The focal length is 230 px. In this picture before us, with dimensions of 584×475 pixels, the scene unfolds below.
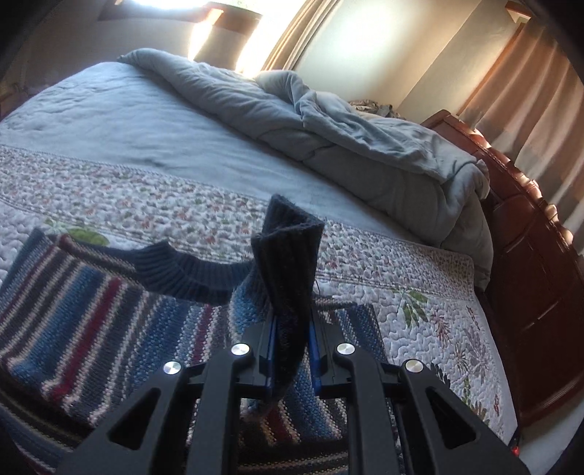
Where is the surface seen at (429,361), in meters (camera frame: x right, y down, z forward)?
(0.250, 0.204, 0.311)

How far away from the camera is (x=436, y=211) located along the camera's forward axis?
547 millimetres

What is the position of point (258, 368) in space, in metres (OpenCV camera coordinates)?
(-0.012, 0.043, 0.071)

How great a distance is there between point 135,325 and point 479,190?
102.1 centimetres

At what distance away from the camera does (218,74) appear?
0.65 metres

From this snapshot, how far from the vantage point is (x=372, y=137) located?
556 millimetres

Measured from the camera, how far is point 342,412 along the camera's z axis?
187 millimetres

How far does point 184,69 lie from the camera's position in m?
0.54

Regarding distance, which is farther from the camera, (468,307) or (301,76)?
(301,76)

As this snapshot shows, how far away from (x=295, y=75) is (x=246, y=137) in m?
0.38

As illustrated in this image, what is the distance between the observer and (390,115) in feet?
4.17

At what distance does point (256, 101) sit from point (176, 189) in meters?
0.41

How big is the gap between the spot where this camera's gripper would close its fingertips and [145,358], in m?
0.15

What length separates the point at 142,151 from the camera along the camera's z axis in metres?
0.36

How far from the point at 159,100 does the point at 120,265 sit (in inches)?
24.91

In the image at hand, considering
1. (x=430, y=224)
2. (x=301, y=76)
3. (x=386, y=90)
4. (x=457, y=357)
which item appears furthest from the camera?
(x=386, y=90)

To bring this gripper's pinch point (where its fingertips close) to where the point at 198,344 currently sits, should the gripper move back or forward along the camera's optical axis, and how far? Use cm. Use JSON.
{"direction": "forward", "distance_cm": 5.7}

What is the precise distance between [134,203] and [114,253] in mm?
107

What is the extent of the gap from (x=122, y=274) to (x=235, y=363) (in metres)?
0.20

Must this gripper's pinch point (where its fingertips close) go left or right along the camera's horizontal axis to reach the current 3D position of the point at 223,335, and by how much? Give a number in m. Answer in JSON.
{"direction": "left", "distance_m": 0.068}

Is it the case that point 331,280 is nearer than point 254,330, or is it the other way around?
point 254,330

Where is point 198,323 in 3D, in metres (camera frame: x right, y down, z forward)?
(-0.094, 0.076, 0.203)

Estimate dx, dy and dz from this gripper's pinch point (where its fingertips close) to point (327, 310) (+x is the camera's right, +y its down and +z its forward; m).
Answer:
(0.048, 0.049, 0.158)

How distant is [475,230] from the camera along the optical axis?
22.60 inches

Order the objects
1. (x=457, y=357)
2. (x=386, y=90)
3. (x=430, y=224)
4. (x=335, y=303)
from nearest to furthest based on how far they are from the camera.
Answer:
(x=335, y=303) → (x=457, y=357) → (x=430, y=224) → (x=386, y=90)

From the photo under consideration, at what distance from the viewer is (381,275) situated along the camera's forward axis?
0.40 meters
